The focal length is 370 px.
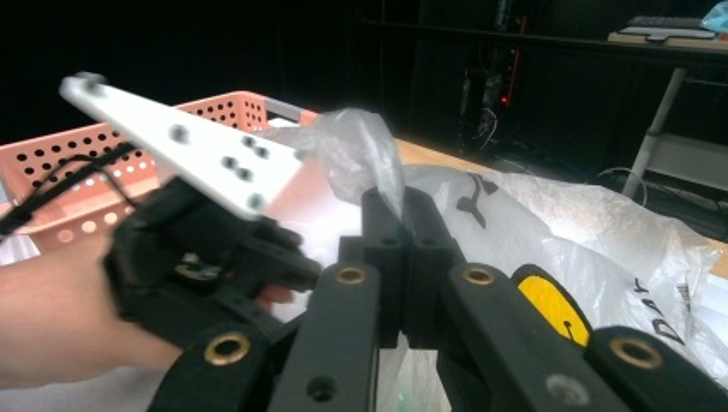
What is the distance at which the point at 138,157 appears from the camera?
46.6cm

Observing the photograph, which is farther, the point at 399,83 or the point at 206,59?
the point at 399,83

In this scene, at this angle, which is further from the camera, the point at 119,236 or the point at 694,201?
the point at 694,201

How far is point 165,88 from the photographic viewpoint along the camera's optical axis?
1.167 meters

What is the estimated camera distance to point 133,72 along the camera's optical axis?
1.077 m

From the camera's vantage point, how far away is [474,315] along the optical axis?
2.47 inches

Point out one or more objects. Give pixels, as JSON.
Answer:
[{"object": "plastic bag", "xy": [361, 150]}]

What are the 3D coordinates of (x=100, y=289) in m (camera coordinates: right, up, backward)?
(-0.104, -0.033, -0.147)

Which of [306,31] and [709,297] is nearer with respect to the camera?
[709,297]

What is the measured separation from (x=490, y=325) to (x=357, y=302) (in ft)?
0.073

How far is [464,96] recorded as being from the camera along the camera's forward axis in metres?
1.768

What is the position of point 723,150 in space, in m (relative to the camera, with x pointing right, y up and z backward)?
(1.195, 0.185, -1.231)

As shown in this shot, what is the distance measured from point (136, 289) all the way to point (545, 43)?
41.34 inches

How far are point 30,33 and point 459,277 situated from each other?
1.219 meters

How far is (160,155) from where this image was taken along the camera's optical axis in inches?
5.42

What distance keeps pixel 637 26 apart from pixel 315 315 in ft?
4.491

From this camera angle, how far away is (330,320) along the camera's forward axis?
62mm

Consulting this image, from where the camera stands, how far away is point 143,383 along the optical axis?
0.794ft
